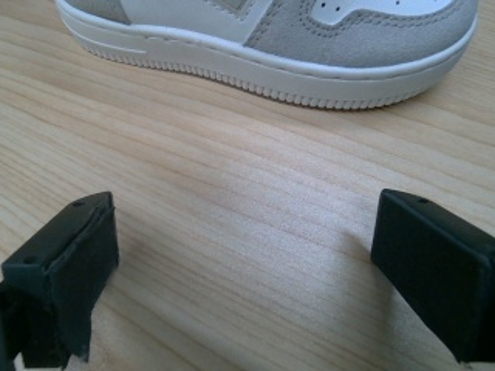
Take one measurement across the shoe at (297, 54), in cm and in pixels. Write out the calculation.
True span ≈ 14.4 cm
Edge pixels: (98, 54), (461, 54)
Span in the image = 461 - 98 = 363 px
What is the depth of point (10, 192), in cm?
11.6
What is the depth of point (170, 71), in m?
0.146
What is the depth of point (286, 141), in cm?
12.8
